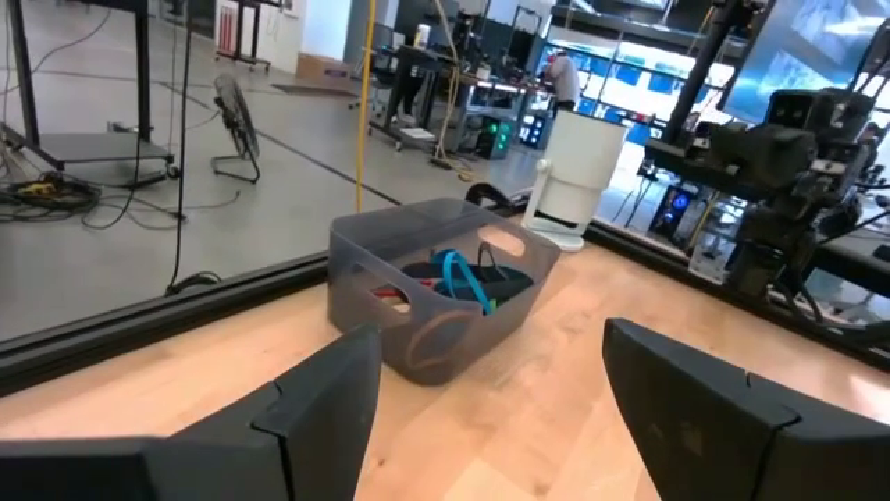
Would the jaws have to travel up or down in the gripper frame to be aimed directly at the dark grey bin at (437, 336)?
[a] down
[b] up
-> a
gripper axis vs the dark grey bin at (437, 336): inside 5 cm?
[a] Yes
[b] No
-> b
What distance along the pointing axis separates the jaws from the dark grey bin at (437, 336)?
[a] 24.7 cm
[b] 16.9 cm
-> b
